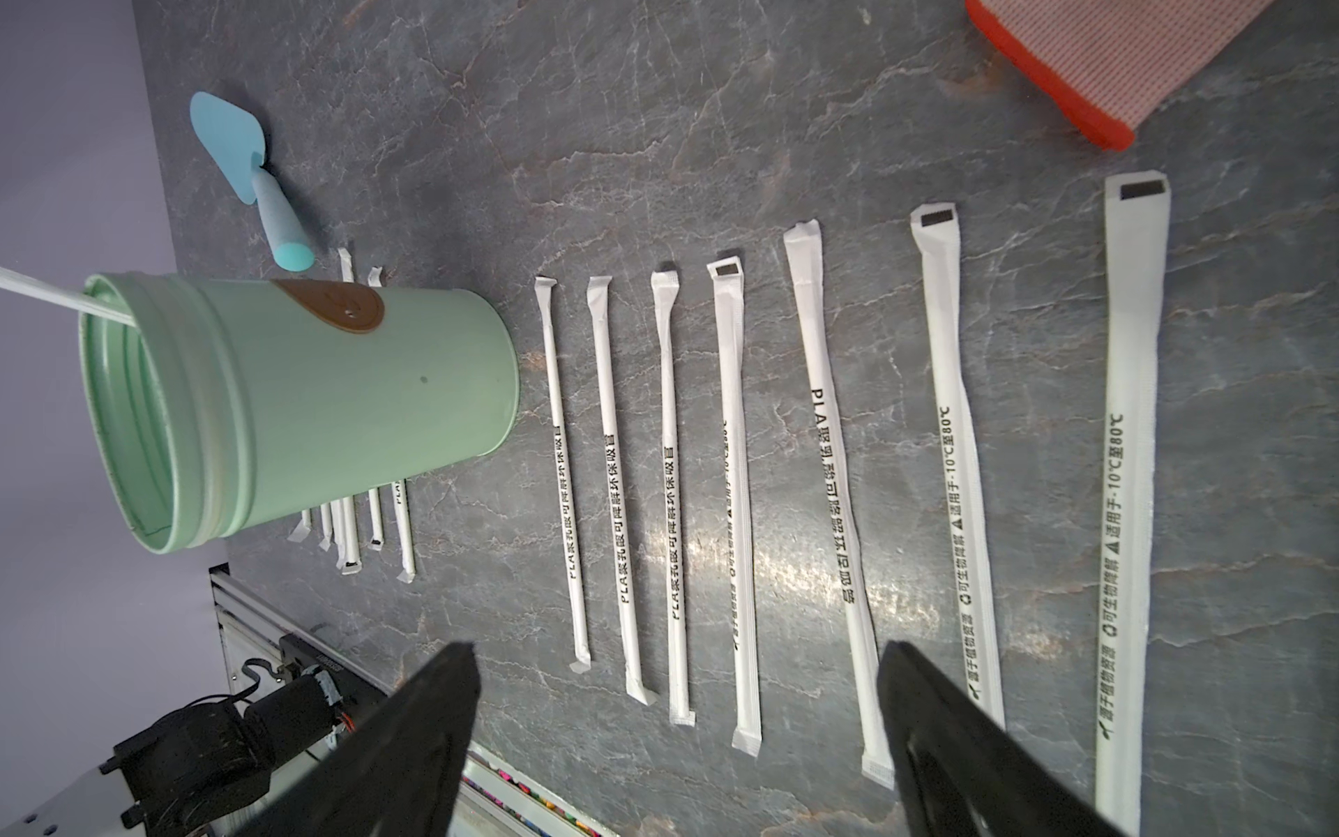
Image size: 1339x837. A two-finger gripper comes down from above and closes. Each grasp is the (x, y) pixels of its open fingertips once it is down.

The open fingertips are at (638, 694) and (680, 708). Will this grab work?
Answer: No

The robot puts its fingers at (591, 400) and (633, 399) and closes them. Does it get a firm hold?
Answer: No

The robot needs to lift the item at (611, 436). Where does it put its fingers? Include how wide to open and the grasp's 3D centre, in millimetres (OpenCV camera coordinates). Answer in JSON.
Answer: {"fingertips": [[604, 500], [646, 503]], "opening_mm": 28, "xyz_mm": [-27, 49, 263]}

